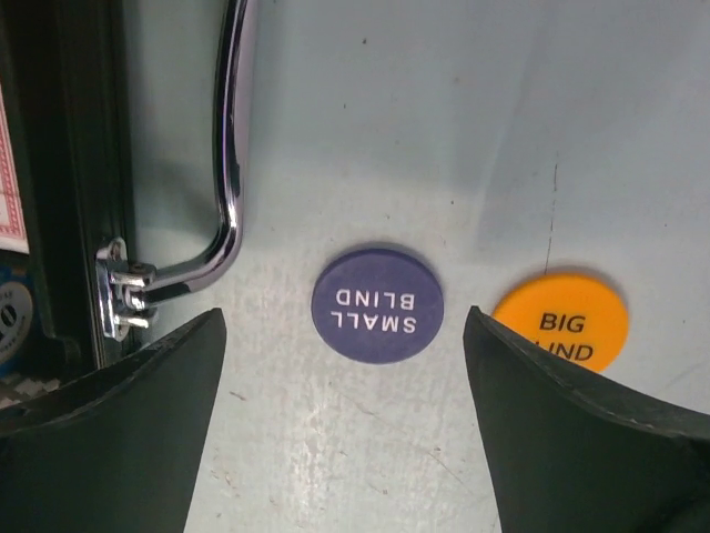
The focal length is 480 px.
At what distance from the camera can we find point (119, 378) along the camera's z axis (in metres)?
0.090

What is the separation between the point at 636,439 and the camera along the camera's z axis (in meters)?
0.062

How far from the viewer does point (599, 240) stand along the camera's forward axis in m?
0.158

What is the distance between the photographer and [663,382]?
0.602 ft

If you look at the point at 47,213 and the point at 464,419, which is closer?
the point at 47,213

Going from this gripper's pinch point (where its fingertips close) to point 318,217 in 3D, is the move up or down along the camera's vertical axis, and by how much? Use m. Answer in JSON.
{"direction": "up", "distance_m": 0.033}

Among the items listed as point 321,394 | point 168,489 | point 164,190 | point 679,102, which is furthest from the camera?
point 321,394

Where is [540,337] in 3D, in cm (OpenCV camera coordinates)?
(6.7, 2.5, 17.3)

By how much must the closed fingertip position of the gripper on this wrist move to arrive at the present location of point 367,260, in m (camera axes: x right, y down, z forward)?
(0.008, -0.019, 0.015)

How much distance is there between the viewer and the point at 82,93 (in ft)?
0.377

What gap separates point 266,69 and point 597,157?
0.102 metres

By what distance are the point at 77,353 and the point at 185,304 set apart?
0.042 metres

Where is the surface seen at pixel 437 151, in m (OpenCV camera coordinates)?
(0.025, -0.035, 0.147)

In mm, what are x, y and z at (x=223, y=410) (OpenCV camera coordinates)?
(-57, 62, 206)

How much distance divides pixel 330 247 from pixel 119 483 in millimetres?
101

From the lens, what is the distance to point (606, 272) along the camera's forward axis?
163 mm

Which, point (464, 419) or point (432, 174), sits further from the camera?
point (464, 419)

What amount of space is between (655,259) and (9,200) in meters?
0.202

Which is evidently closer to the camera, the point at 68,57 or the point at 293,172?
the point at 68,57

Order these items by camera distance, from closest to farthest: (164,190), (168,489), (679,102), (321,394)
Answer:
(168,489), (679,102), (164,190), (321,394)

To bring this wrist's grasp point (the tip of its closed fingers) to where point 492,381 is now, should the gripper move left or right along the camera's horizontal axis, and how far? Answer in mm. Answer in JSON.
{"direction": "right", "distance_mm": 38}

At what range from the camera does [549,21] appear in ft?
0.423

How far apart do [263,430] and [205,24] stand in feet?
0.523

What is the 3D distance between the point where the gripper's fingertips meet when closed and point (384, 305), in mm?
27

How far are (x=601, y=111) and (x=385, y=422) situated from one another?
0.141m

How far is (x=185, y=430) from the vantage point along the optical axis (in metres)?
0.112

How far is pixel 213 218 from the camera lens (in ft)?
0.529
